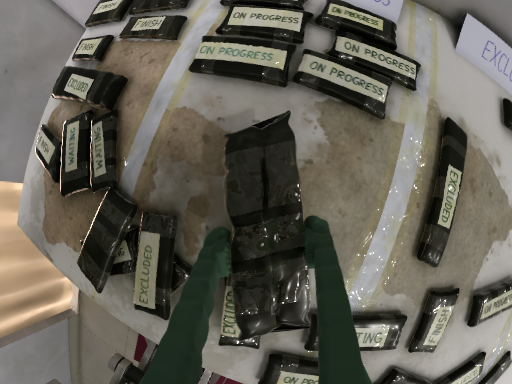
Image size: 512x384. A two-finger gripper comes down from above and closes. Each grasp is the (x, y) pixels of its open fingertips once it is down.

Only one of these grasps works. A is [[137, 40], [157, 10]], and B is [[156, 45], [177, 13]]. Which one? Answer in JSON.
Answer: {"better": "B", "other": "blocked"}

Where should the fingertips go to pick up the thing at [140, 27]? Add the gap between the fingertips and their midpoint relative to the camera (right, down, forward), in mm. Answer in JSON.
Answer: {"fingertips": [[142, 45], [162, 14]], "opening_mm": 62, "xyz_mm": [-152, -240, 263]}

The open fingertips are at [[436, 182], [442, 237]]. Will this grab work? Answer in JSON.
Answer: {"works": false, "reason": "too_narrow"}

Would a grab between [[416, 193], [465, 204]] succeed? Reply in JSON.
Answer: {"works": true}

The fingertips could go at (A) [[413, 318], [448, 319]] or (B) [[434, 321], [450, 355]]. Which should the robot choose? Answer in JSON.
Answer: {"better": "A", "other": "finger_hits_object"}

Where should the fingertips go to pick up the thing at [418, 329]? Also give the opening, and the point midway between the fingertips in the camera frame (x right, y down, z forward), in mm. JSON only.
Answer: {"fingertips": [[409, 314], [453, 317]], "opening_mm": 79, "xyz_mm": [213, 149, 197]}

